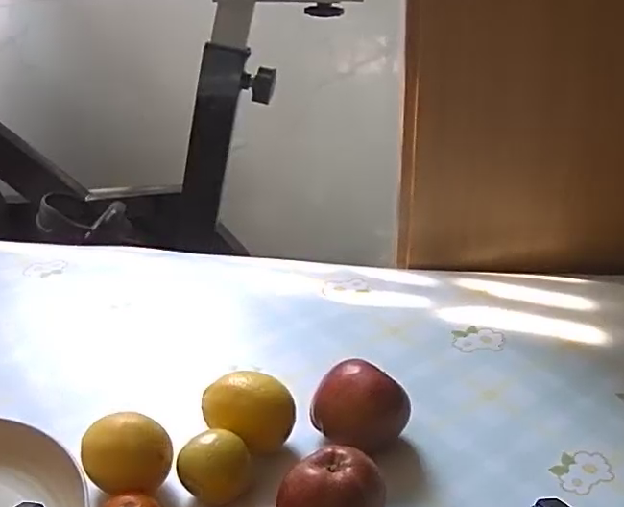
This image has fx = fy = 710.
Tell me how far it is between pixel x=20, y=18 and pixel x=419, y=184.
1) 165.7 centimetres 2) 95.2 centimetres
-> 2)
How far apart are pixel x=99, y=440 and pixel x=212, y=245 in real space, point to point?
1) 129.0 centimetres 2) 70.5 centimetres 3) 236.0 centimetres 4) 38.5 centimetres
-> 2)
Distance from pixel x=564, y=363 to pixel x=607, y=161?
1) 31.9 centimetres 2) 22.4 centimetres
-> 2)
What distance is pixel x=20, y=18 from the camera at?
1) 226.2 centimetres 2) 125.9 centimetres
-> 2)
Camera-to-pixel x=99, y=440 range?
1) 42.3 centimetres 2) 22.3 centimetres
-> 1)
